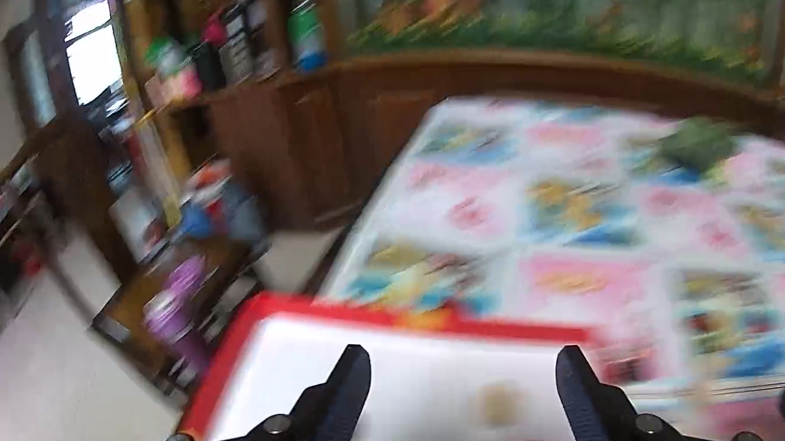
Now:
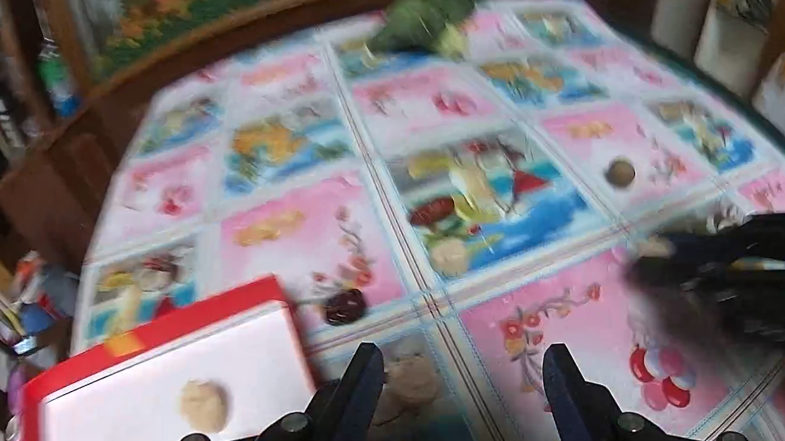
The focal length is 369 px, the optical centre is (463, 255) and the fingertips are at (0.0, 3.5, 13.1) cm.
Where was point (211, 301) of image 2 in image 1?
[527, 323]
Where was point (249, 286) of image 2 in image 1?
[567, 328]
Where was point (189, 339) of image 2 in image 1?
[497, 346]
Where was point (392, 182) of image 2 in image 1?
[670, 287]
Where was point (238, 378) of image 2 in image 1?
[538, 393]
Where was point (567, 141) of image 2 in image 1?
out of view
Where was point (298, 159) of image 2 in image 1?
[593, 232]
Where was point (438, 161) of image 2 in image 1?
[704, 283]
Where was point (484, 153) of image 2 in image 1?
[736, 290]
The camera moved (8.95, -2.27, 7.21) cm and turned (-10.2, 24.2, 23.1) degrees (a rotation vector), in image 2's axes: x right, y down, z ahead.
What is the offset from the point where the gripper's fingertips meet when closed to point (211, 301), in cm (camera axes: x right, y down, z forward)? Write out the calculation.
Match in image 1: (527, 323)
Lens distortion: too large to triangulate
Depth by eye ≈ 16.7 cm
Right of the camera ≈ -13.8 cm
Down from the camera ≈ 2.5 cm
Offset = (right, down, depth) − fingertips = (-13.8, 2.5, 16.7) − (0.0, 3.5, 13.1) = (-13.8, -1.0, 3.6) cm
Between the fingers? no
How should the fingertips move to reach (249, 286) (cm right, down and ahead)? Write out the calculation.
Match in image 1: (567, 328)
Lens distortion: too large to triangulate
Depth by eye ≈ 17.4 cm
Right of the camera ≈ -11.5 cm
Down from the camera ≈ 1.7 cm
Offset = (right, down, depth) − fingertips = (-11.5, 1.7, 17.4) − (0.0, 3.5, 13.1) = (-11.5, -1.8, 4.3) cm
Between the fingers? no
